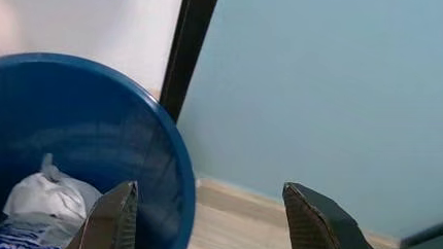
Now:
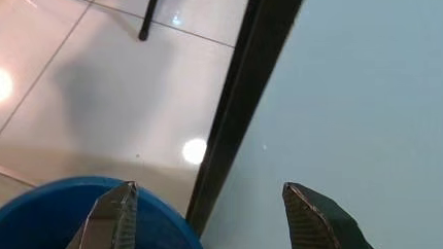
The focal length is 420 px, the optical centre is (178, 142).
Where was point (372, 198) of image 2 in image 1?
[367, 46]
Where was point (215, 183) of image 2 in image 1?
[189, 54]
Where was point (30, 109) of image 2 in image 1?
out of view
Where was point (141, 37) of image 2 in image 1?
out of view
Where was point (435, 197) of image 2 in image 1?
[439, 31]
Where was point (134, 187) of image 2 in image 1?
on the gripper
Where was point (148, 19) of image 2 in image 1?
out of view
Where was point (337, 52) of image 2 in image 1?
out of view
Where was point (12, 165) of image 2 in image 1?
out of view
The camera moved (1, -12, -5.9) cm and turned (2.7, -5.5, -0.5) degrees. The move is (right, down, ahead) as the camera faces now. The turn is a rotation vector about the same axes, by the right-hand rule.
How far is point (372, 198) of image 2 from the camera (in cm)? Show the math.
Same point in image 1: (367, 46)
Lens distortion: small
Corrected for the turn = (367, 46) rotated by (-2.7, 5.5, 0.5) degrees = (416, 64)
Shift in y = 64 − 198 = -134 px
Pixels from centre = 64 − 142 = -78 px
Depth = (focal length × move down − pixels from centre × move ahead) / shift = (420 × (-12) − (-78) × (-5.9)) / (-134) = (-5040 − 460.2) / (-134) = -5500.2 / (-134) = 41.0 cm
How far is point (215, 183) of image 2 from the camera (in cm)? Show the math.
Same point in image 1: (189, 54)
Lens distortion: small
Corrected for the turn = (189, 54) rotated by (-2.7, 5.5, 0.5) degrees = (230, 74)
Shift in y = 74 − 183 = -109 px
Pixels from centre = 74 − 142 = -68 px
Depth = (focal length × move down − pixels from centre × move ahead) / shift = (420 × (-12) − (-68) × (-5.9)) / (-109) = (-5040 − 401.2) / (-109) = -5441.2 / (-109) = 49.9 cm
